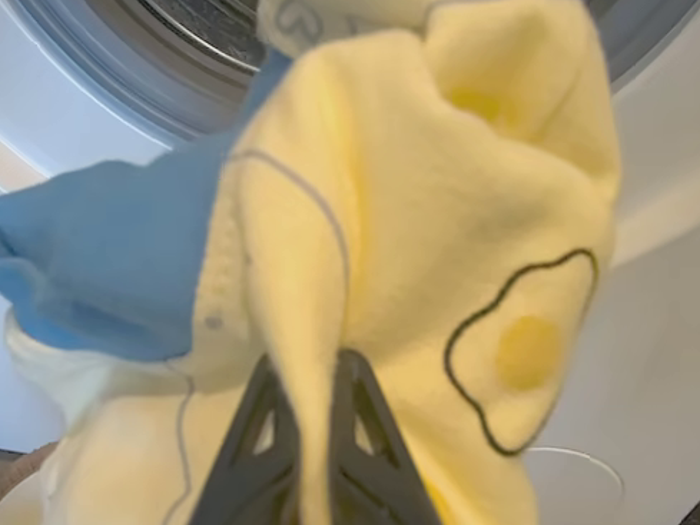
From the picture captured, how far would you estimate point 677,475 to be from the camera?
0.47 meters

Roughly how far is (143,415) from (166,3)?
30.9 centimetres

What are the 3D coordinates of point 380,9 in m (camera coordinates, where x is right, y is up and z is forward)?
(0.005, 0.040, 0.111)

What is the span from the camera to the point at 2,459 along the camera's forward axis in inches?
21.72

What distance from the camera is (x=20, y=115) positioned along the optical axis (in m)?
0.35

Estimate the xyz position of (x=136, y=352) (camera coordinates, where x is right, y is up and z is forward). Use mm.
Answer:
(-34, -14, 109)

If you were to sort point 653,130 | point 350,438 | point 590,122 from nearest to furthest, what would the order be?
point 350,438 → point 590,122 → point 653,130

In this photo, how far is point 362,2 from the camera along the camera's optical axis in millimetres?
113

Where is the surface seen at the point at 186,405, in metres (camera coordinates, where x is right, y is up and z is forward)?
(-0.025, -0.022, 0.106)

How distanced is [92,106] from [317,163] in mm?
292

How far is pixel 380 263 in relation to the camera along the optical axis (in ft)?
0.31

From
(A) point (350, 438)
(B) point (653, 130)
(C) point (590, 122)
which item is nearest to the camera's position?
(A) point (350, 438)

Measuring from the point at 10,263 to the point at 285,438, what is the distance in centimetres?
7.6

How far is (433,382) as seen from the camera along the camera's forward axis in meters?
0.10

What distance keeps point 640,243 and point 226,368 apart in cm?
29.9

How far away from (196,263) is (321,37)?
1.93 inches

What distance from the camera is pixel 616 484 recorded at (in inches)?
18.86

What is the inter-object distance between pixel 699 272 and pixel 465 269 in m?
0.31

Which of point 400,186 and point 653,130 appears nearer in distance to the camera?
point 400,186

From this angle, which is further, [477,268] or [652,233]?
[652,233]

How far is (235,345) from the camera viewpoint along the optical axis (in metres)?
0.10

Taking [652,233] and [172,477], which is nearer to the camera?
[172,477]

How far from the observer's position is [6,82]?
0.34 metres
